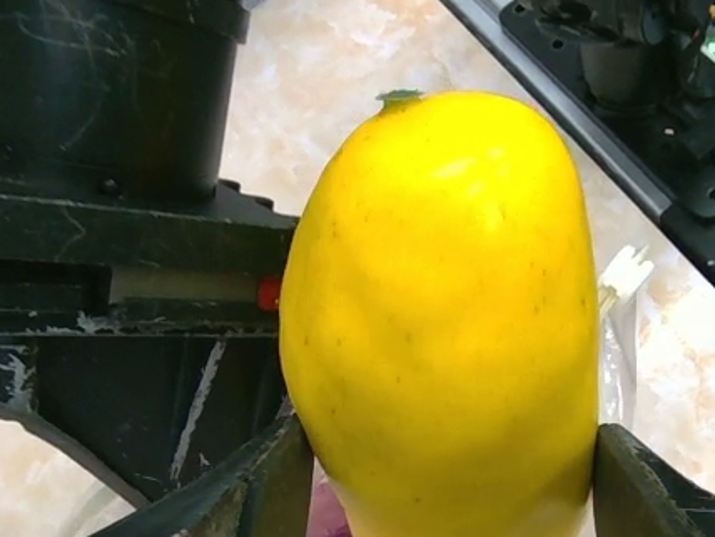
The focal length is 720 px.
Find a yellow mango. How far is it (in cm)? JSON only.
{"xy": [438, 303], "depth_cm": 11.2}
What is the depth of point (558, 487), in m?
0.136
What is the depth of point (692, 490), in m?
0.105
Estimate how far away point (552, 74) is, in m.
0.437
